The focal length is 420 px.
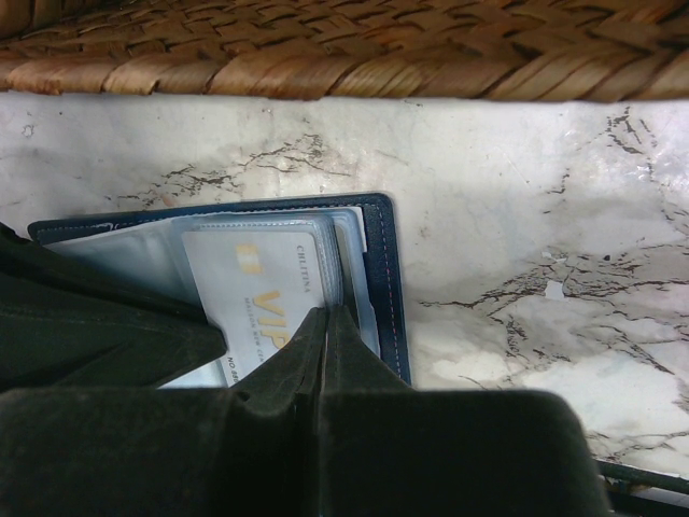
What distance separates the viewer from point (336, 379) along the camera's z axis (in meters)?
0.083

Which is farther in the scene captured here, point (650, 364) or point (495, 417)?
point (650, 364)

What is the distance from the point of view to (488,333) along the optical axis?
0.493 feet

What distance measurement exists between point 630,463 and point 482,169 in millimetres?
128

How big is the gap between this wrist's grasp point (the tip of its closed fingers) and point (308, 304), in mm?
9

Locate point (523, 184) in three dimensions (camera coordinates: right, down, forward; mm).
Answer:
(52, -22, 124)

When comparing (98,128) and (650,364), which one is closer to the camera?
(650,364)

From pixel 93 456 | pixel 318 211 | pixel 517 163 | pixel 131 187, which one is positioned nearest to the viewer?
pixel 93 456

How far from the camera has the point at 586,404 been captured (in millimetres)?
152

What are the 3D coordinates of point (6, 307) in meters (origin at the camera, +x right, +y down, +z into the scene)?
(-0.099, 0.014, 0.121)

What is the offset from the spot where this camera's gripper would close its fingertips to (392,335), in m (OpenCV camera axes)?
(0.023, 0.008, 0.010)

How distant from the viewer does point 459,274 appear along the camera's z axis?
0.469 feet

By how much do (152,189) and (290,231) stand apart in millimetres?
64

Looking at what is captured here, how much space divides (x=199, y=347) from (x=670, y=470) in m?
0.184

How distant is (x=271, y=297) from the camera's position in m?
0.157

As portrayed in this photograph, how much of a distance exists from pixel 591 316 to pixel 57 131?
207mm

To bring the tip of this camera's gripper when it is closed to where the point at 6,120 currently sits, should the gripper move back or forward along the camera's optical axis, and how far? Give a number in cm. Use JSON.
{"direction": "forward", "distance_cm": 2.0}

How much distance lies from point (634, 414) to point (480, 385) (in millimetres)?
53

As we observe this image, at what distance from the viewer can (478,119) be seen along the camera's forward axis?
119 mm

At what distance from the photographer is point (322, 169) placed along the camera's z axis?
140mm

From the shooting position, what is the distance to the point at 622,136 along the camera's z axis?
0.363 ft

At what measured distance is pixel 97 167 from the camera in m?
0.166

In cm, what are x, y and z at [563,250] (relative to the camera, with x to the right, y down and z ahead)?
(6.6, -0.3, 12.9)

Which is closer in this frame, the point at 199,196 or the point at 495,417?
the point at 495,417

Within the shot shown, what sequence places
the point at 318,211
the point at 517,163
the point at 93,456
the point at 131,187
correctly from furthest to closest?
the point at 131,187 → the point at 318,211 → the point at 517,163 → the point at 93,456

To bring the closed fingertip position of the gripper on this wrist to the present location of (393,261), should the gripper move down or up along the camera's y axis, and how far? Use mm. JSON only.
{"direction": "up", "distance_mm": 19}

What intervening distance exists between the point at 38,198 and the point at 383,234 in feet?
0.510
